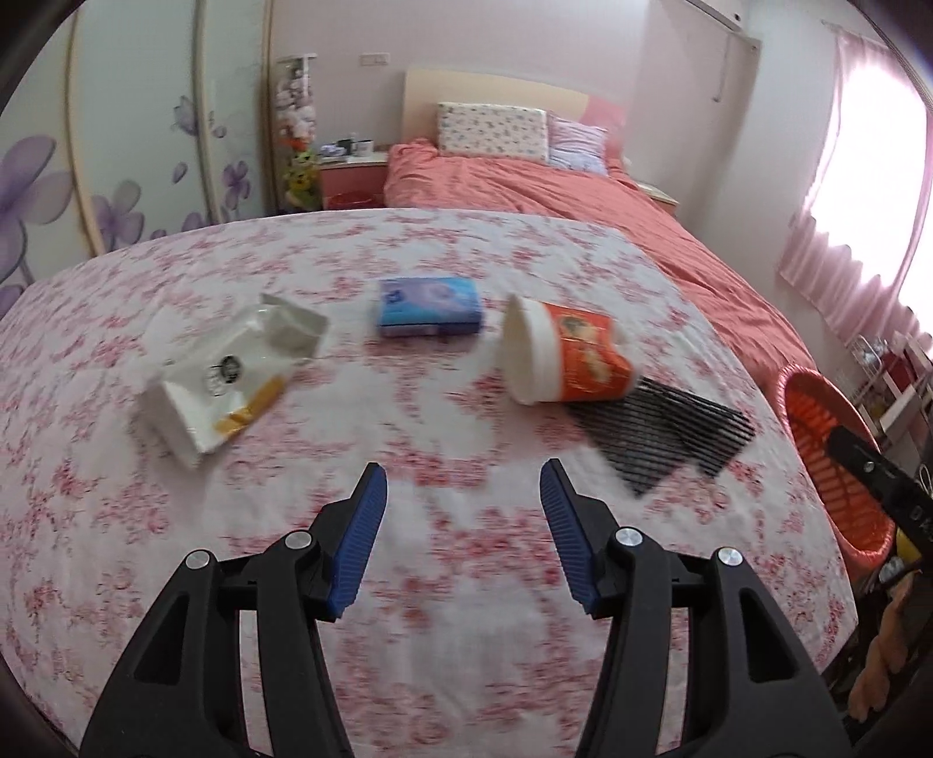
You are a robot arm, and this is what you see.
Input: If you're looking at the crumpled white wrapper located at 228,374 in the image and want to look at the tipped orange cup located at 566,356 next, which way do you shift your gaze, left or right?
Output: right
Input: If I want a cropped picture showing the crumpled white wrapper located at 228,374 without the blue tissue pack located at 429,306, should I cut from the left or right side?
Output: right
